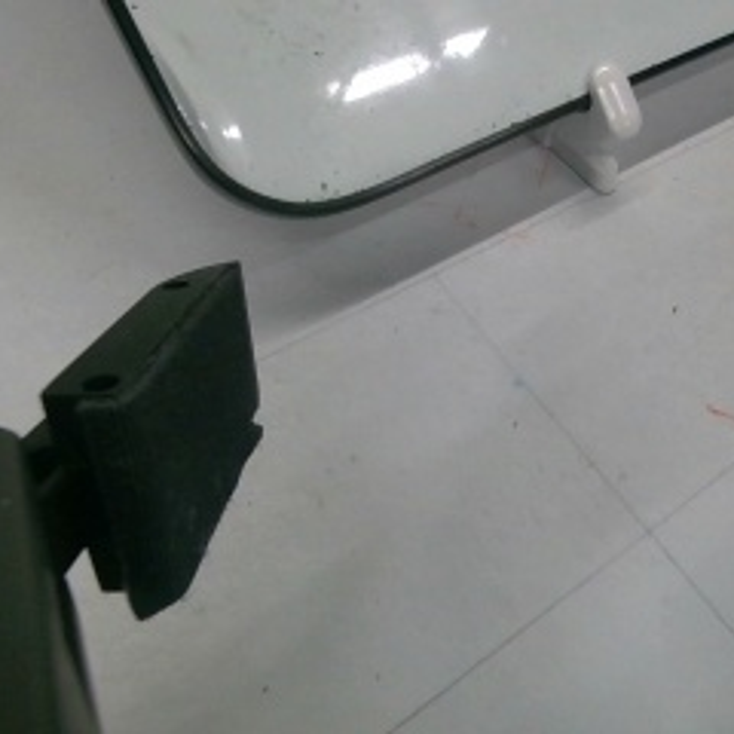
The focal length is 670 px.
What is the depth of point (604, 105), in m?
0.193
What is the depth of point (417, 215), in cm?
20.7
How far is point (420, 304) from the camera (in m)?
0.189
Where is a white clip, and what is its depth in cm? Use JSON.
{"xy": [585, 136], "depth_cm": 20.7}
